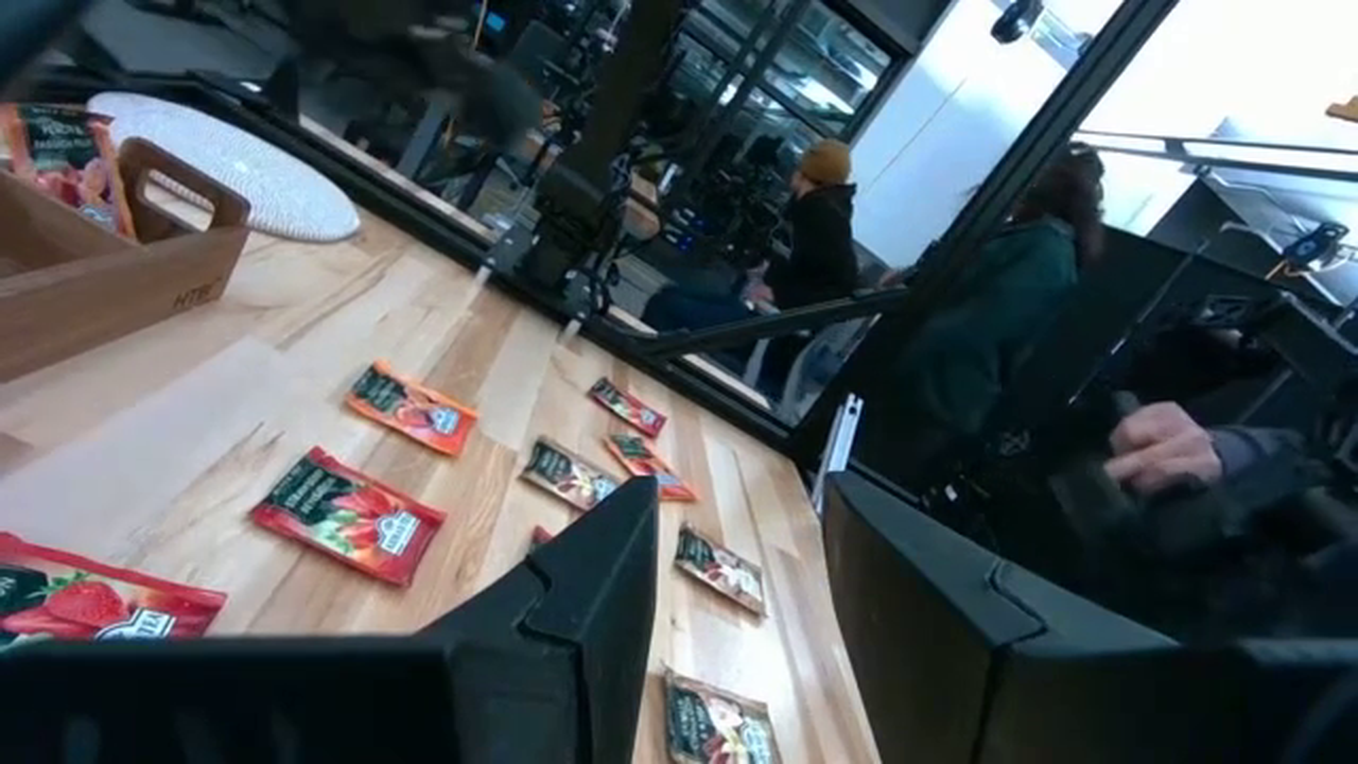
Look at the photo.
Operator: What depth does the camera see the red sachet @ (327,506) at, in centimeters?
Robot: roughly 32.6 cm
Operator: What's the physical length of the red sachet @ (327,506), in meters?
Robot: roughly 0.074 m
